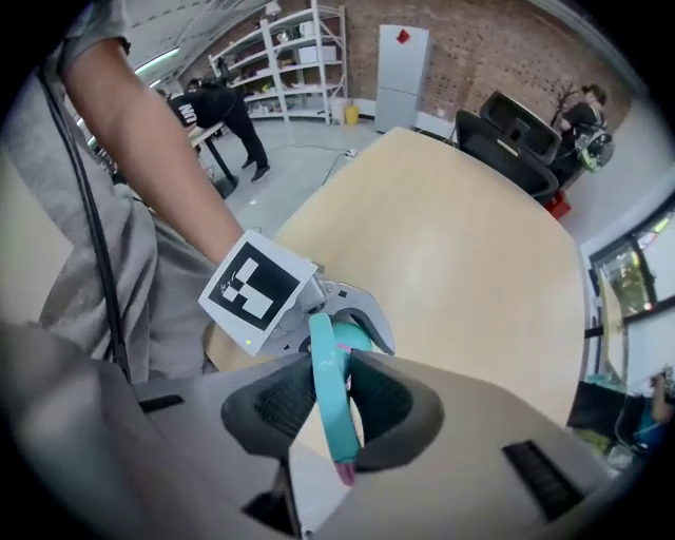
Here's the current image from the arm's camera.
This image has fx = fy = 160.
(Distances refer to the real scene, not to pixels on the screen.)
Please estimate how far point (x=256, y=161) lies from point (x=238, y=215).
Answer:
69.1 centimeters
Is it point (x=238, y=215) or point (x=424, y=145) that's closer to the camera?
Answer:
point (x=424, y=145)
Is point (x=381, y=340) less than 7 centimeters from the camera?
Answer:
nope
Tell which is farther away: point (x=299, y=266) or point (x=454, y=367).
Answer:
point (x=454, y=367)
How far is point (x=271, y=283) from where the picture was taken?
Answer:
11.6 centimeters
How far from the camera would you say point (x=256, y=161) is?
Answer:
150.2 centimeters
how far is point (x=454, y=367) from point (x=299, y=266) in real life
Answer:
31.4 centimeters
